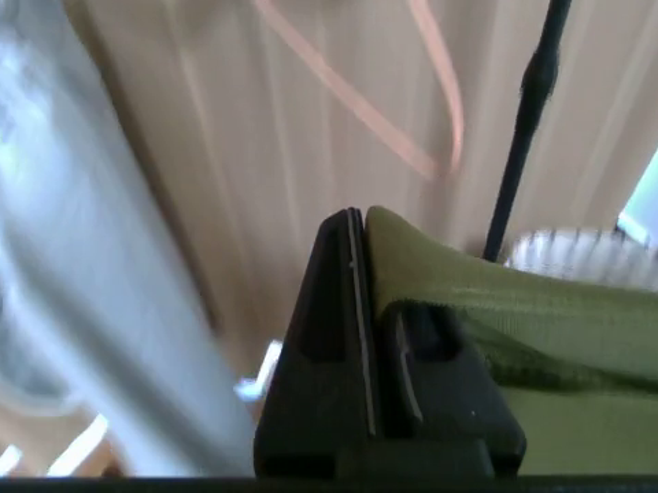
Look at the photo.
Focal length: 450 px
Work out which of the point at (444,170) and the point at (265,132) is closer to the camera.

The point at (265,132)

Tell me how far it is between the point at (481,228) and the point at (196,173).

22.8 inches

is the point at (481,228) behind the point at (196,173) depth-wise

Yes

